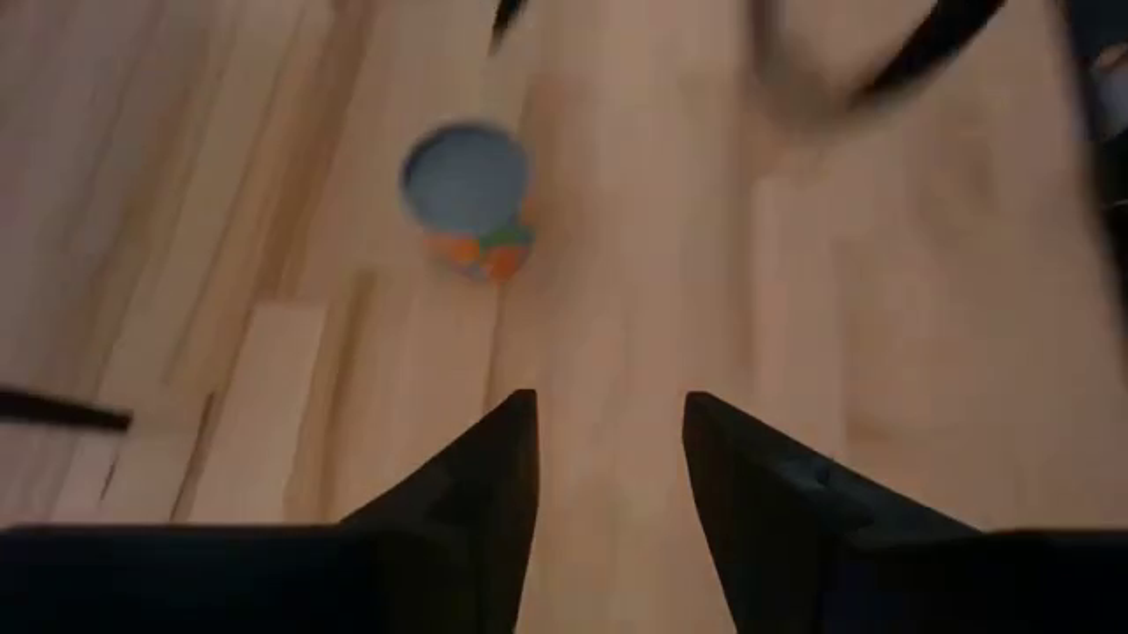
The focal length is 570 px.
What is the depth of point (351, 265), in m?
0.327
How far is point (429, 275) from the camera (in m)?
0.325
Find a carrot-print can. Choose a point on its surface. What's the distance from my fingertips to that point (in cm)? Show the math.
Where the fingertips would meet: pixel (620, 421), depth ~ 11.0 cm
Carrot-print can: pixel (464, 182), depth ~ 27.1 cm
Forward = object depth - fingertip depth = 27.1 - 11.0 = 16.1 cm
Right of the fingertips ~ -5.9 cm
Down from the fingertips ~ -8.6 cm
Straight-line distance = sqrt(forward**2 + right**2 + down**2) = sqrt(16.1**2 + (-5.9)**2 + (-8.6)**2) = 19.2 cm
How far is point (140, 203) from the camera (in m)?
0.341
